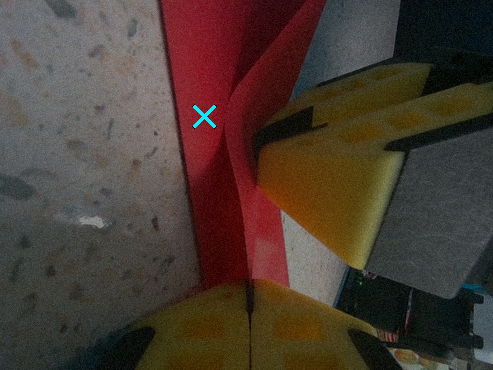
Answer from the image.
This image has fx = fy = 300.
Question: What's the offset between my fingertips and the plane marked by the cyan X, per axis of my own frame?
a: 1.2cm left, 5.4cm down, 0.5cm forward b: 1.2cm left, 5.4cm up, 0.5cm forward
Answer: b: 1.2cm left, 5.4cm up, 0.5cm forward

